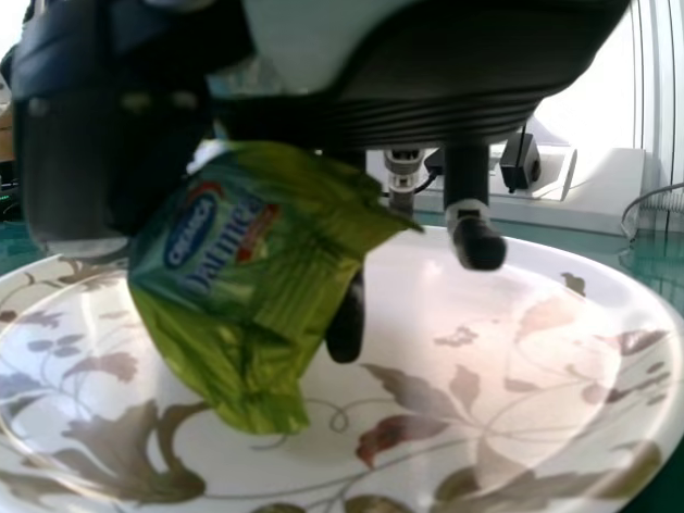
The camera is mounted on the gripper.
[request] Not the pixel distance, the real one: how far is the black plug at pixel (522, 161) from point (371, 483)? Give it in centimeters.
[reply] approx 42.6cm
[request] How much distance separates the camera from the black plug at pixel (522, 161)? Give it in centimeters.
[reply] It's roughly 41.6cm from the lens.
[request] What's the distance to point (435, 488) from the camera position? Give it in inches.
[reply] About 2.5in from the camera.
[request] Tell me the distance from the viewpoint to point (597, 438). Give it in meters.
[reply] The camera is 0.063m from point (597, 438).
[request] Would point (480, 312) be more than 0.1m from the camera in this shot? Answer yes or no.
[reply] yes
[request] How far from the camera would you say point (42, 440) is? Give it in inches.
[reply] The camera is 2.7in from point (42, 440).
